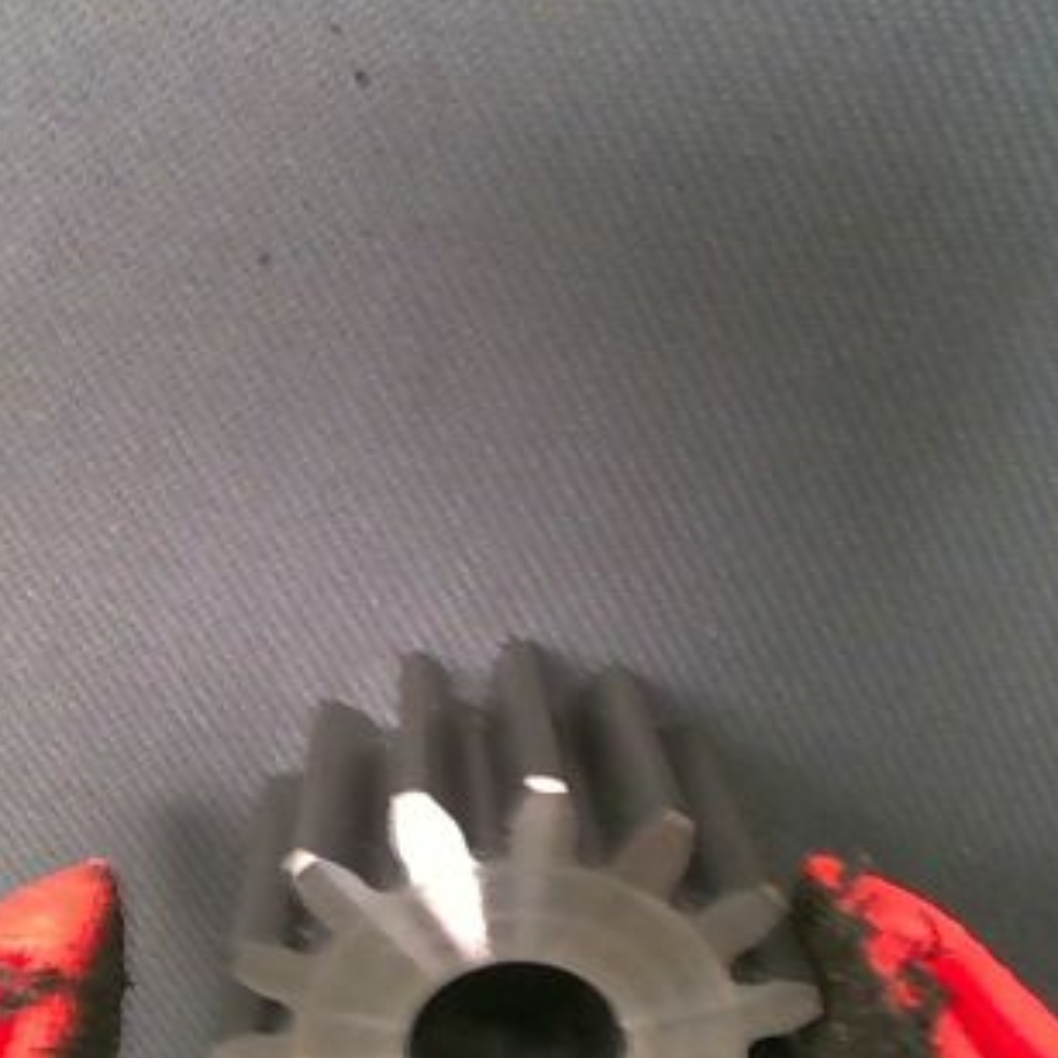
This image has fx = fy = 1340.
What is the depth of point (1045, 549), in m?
0.10
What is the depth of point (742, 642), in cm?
10.7
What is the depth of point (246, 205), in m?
0.10
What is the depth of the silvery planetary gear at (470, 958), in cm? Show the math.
Physical size ≈ 3.7 cm
Edges: (242, 917), (809, 1020)
Apparent size = √((809 - 242)² + (1020 - 917)²) = 576 px
Depth = focal length × physical size / apparent size = 1340 × 3.7 / 576 = 8.6 cm
